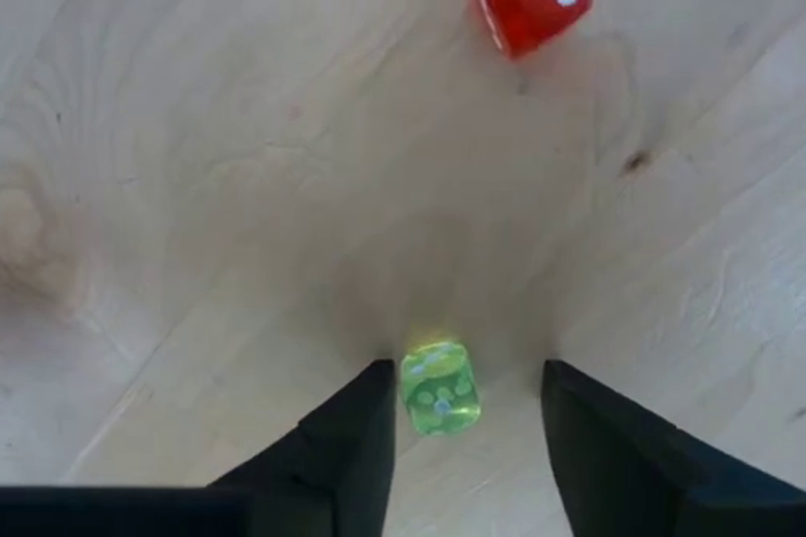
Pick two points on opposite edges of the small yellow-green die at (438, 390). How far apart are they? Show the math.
Actual size ≈ 1.8 cm
Opposite edges: (427, 345), (449, 432)
Apparent size = √((449 − 427)² + (432 − 345)²) = 90 px
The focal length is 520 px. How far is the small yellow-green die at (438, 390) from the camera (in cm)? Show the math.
Distance = focal length × actual size / apparent size = 520 × 1.8 / 90 = 10.4 cm
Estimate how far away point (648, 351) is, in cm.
11.3
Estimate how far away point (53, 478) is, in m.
0.124
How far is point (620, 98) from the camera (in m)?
0.095
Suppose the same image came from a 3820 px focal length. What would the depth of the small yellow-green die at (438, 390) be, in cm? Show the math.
Distance = focal length × actual size / apparent size = 3820 × 1.8 / 90 = 76.4 cm
